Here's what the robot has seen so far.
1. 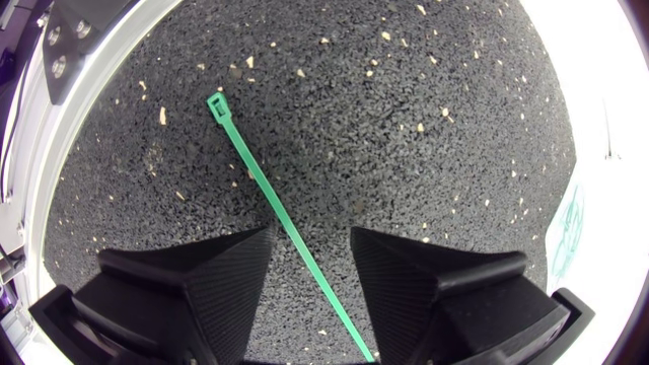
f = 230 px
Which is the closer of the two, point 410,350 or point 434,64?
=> point 410,350
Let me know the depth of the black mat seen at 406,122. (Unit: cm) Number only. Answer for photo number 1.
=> 11.9
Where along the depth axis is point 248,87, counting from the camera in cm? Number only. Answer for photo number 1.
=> 10.7
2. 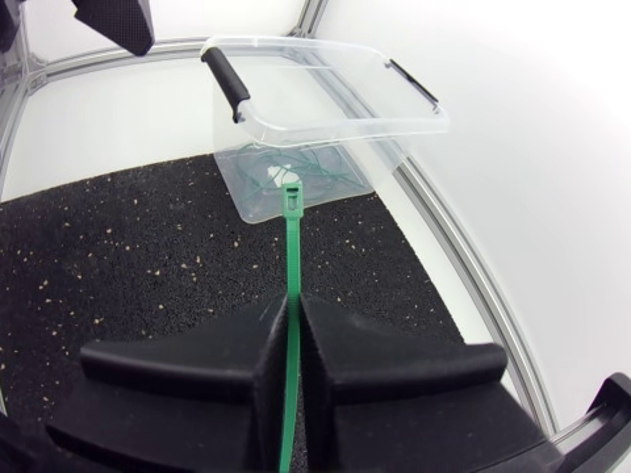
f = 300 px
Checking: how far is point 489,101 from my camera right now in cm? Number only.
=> 38.1
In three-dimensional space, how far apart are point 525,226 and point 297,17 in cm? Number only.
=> 71.2
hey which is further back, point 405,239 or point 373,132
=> point 405,239
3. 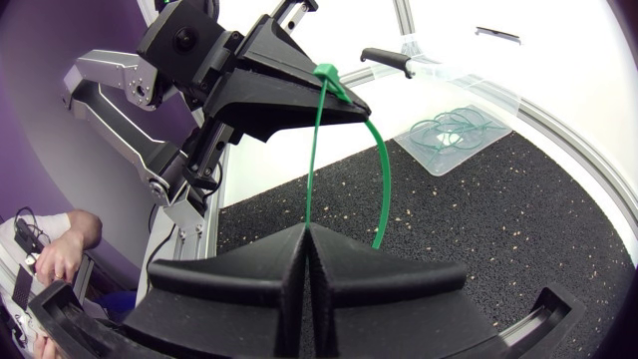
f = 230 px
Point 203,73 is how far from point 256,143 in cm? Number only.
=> 47.8
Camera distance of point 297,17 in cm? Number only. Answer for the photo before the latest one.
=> 62.8
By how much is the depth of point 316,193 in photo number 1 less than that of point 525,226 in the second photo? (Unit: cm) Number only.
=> 27.1
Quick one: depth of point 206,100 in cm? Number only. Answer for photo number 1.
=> 10.6
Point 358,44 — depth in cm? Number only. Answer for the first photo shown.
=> 11.0
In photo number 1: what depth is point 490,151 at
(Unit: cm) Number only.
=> 12.9
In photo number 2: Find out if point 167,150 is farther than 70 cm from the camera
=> No
